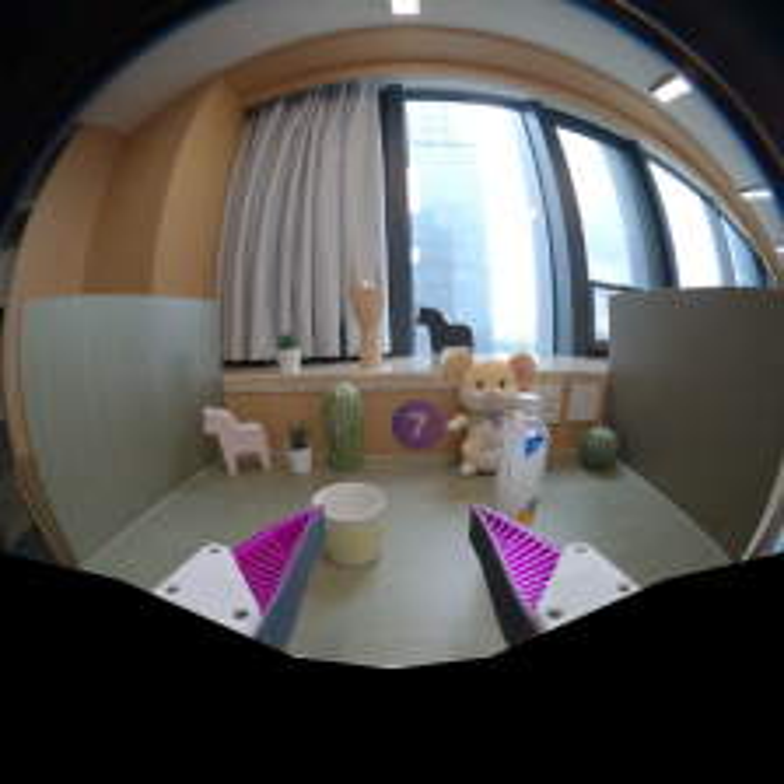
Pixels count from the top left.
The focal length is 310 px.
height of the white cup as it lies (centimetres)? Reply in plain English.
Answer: In this pose, the height of the white cup is 8.6 cm.
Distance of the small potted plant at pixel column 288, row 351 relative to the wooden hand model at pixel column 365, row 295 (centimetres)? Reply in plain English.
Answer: The vector from the wooden hand model at pixel column 365, row 295 to the small potted plant at pixel column 288, row 351 has a length of 23.3 cm.
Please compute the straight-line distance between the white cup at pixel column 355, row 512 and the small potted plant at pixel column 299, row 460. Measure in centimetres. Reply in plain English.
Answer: The estimated distance from the small potted plant at pixel column 299, row 460 to the white cup at pixel column 355, row 512 is 25.8 cm.
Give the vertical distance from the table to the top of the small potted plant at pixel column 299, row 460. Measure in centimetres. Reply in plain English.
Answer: The top of the small potted plant at pixel column 299, row 460 is 9.5 cm above the table.
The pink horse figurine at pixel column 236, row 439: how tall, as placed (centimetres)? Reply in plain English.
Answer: The pink horse figurine at pixel column 236, row 439 stands 14.6 cm high.
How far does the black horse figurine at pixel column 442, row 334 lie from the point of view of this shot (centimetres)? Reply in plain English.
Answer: The estimated depth of the black horse figurine at pixel column 442, row 334 from the camera is 71.3 cm.
